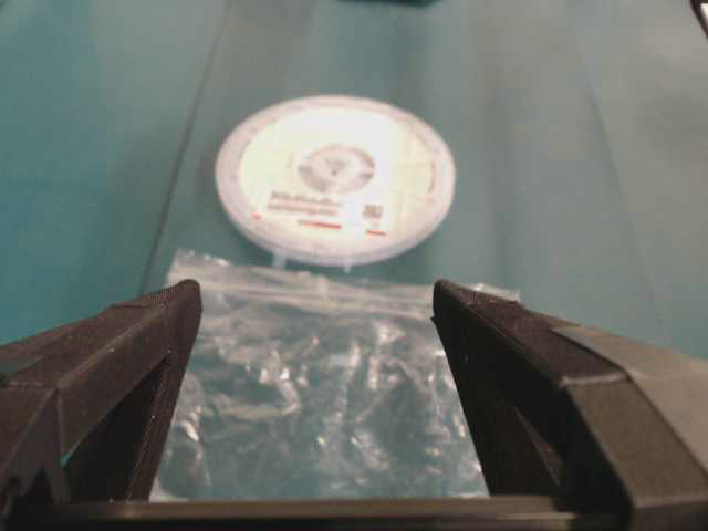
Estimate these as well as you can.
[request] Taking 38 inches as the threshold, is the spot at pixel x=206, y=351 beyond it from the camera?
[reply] No
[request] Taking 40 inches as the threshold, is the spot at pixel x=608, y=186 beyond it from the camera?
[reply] No
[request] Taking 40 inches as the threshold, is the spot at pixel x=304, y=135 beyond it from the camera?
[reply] No
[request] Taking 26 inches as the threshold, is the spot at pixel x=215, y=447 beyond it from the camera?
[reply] No
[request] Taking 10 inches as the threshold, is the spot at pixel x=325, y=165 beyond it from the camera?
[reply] Yes
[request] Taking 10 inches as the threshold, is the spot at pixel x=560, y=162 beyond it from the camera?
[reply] Yes
